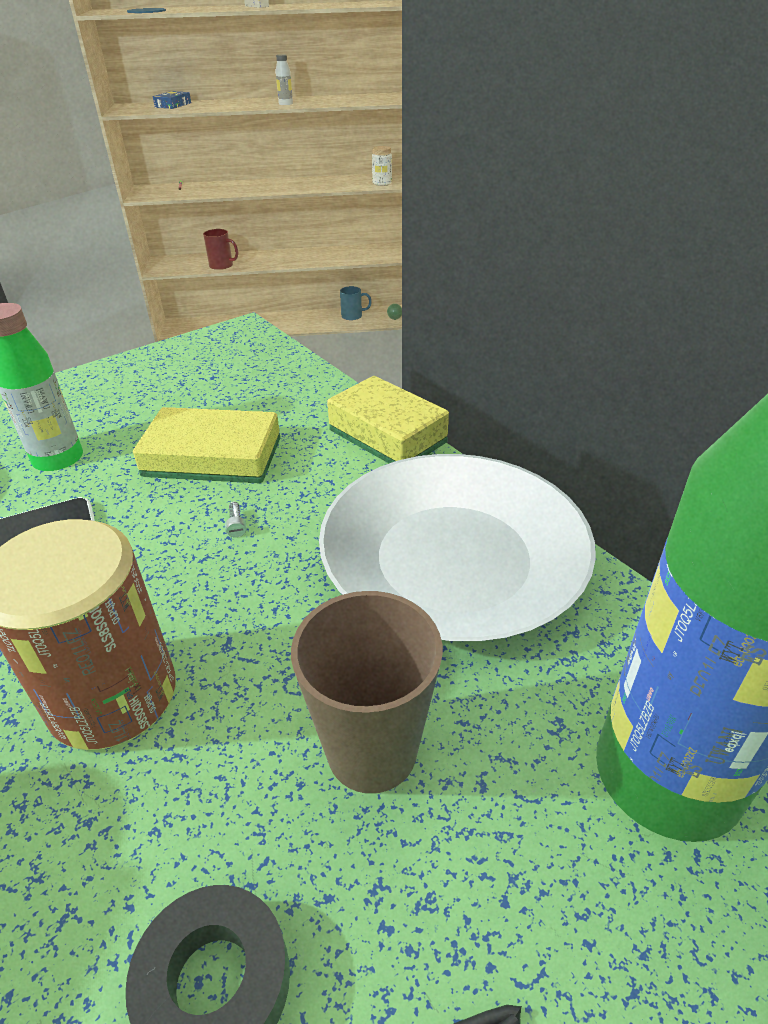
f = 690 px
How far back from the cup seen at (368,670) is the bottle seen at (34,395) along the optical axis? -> 162 mm
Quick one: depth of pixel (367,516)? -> 506 mm
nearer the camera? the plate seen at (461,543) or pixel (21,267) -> the plate seen at (461,543)
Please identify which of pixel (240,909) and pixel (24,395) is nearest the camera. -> pixel (240,909)
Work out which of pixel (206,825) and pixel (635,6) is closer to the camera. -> pixel (206,825)
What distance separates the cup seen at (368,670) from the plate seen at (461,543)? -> 153 mm
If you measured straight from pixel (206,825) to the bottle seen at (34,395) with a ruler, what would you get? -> 360 mm
